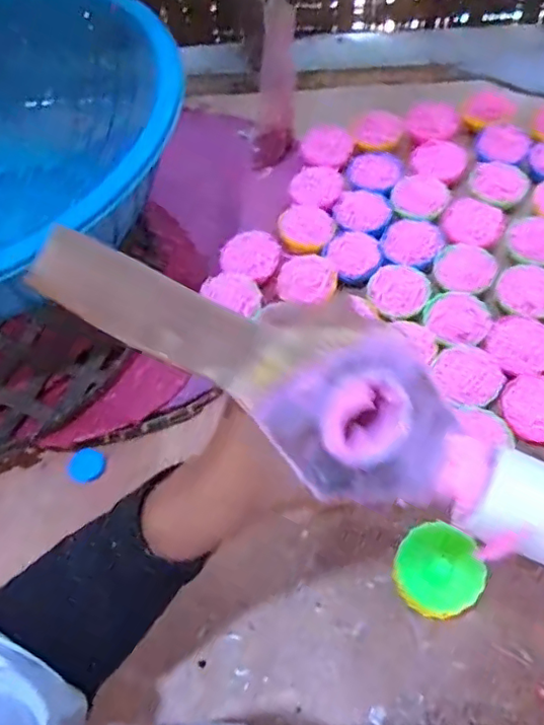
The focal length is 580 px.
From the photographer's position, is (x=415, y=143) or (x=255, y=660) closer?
(x=255, y=660)

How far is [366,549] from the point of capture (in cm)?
47.7

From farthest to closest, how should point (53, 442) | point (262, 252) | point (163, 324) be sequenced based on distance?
point (262, 252)
point (53, 442)
point (163, 324)

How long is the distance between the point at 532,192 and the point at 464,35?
37.7 cm

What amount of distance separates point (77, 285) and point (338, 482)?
0.416ft

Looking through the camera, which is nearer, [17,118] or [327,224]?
[327,224]

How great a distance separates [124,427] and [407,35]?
71.6cm

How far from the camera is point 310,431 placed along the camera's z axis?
0.756 feet

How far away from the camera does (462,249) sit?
585 millimetres

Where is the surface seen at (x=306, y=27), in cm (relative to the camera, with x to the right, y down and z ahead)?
(5.2, -50.2, 87.1)

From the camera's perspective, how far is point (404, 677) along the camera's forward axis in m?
0.42

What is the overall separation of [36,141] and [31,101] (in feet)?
0.14

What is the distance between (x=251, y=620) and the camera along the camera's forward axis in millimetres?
454

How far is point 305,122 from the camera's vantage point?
703 mm

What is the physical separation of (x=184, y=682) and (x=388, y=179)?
1.729 feet

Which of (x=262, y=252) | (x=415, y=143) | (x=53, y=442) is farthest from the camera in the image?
(x=415, y=143)

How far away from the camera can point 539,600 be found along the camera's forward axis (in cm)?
43.9

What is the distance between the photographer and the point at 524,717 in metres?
0.41

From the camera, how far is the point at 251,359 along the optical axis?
220mm

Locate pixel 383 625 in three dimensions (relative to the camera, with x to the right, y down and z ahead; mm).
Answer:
(87, 204, 445)

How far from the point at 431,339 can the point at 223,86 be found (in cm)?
54.3

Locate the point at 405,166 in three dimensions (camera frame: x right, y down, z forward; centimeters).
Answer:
(15.1, -22.1, 65.2)

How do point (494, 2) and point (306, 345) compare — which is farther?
point (494, 2)
